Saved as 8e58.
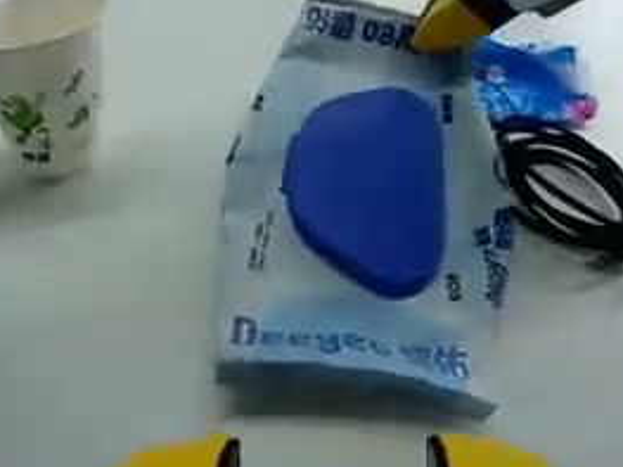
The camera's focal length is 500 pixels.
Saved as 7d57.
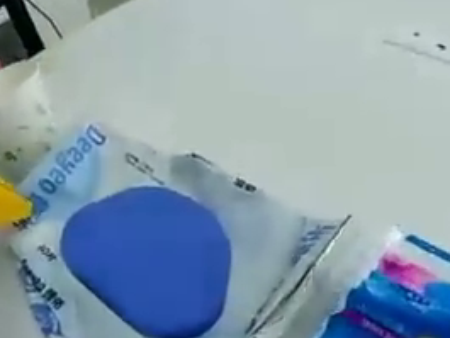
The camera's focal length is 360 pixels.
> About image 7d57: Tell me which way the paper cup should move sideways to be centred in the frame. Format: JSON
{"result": "right"}
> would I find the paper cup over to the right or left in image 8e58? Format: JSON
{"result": "left"}
